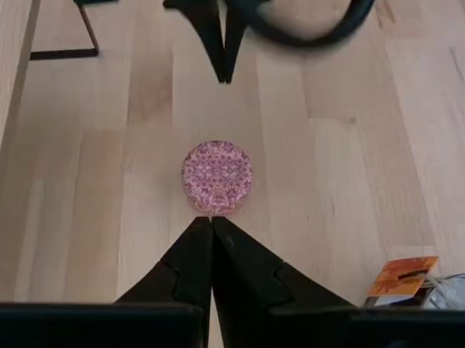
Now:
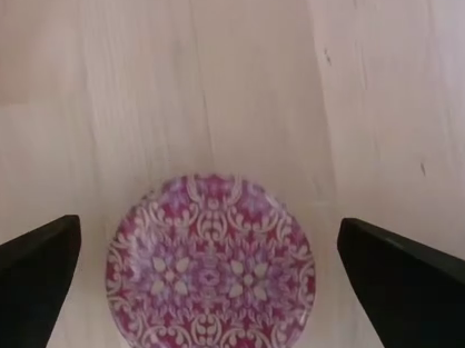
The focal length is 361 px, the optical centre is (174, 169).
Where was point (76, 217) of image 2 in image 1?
on the gripper
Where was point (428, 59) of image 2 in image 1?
[314, 177]
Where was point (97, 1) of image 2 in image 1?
[180, 138]
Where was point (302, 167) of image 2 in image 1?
[258, 213]
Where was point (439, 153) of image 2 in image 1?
[317, 215]
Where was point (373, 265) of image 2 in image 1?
on the gripper
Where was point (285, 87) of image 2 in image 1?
[254, 180]
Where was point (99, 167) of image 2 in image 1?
[172, 203]
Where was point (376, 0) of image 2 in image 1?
[294, 151]
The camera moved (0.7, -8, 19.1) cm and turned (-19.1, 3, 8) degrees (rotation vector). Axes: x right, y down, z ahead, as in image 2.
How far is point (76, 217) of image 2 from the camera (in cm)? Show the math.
Same point in image 1: it moves with the camera, so can't triangulate
Depth ~ 10.6 cm
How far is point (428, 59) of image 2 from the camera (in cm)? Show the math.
Same point in image 1: (314, 177)
Lens distortion: small
Corrected for the turn = (314, 177) rotated by (19.1, -3, -8) degrees = (291, 35)
Parallax in x = 291 - 428 = -137 px
Pixels from centre = 291 - 174 = 117 px
Depth = (focal length * move right - pixels from centre * move ahead) / parallax = (361 * 0.7 - 117 * 19.1) / (-137) = (252.7 - 2234.7) / (-137) = -1982 / (-137) = 14.5 cm
